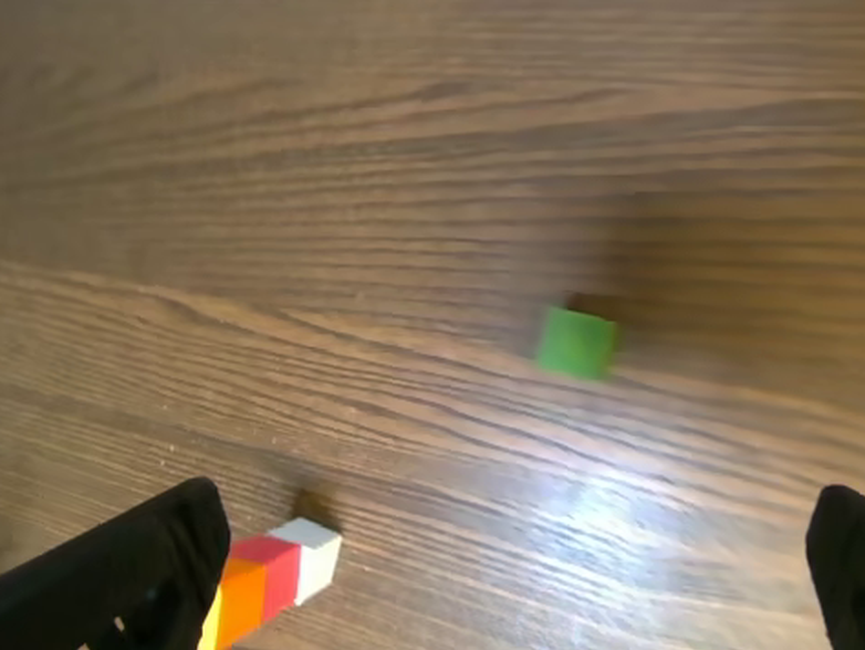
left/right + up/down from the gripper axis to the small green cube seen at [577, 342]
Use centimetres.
In gripper coordinates, pointing the fingers straight at the small green cube seen at [577, 342] calls for a shift of 2.6 centimetres to the right and 4.5 centimetres down.

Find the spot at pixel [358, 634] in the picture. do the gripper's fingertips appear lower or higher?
The gripper's fingertips are higher in the picture.

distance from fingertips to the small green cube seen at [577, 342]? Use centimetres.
Close to 15.1 centimetres.

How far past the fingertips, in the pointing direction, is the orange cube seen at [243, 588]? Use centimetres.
Something like 8.3 centimetres.

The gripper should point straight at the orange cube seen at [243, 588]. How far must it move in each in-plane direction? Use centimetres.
Jog 10.5 centimetres to the left and 12.4 centimetres down.

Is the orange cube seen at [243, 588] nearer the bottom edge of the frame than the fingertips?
Yes.

